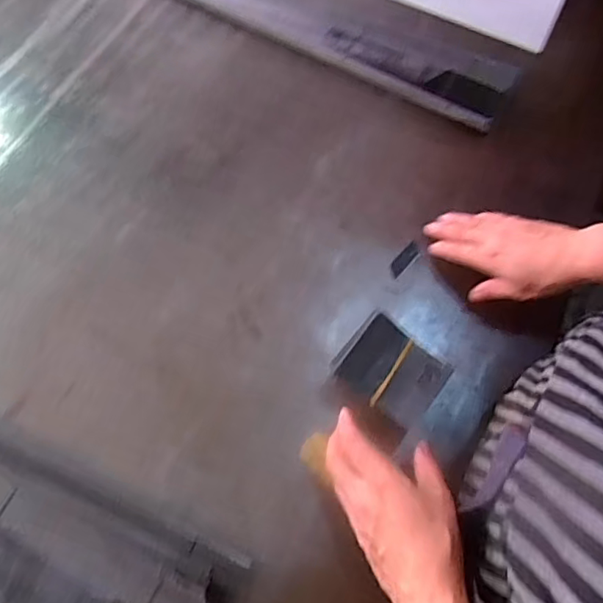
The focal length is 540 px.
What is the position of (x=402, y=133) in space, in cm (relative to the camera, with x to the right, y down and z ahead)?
(12.4, -20.9, 62.9)

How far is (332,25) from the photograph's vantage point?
0.68 metres

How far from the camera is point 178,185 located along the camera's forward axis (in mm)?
647

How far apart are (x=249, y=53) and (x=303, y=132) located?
143 mm

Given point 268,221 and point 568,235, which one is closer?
point 568,235

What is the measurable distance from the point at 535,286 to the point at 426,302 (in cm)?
13.2

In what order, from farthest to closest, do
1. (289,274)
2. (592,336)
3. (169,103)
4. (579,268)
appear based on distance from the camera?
(169,103) → (289,274) → (579,268) → (592,336)

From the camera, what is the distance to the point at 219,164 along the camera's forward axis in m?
0.65

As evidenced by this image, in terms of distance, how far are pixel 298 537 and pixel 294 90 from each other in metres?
0.49

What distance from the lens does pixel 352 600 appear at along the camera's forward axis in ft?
1.72

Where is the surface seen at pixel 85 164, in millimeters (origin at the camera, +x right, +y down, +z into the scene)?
(-253, -170, 654)

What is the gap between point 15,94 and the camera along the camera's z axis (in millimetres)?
678

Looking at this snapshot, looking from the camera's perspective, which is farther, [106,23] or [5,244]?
[106,23]

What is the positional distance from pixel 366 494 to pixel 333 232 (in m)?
0.28

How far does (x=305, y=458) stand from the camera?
552mm

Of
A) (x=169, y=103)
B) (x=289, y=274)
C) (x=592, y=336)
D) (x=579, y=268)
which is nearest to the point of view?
(x=592, y=336)

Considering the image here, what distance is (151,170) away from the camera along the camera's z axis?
65.5 cm

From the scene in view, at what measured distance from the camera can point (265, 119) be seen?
0.66m

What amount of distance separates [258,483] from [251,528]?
0.116 feet

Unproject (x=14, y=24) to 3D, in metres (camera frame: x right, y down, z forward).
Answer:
(-0.377, -0.371, 0.699)

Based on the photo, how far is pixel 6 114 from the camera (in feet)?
2.19

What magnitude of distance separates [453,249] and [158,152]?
37.3 cm

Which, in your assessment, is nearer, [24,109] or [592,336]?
[592,336]
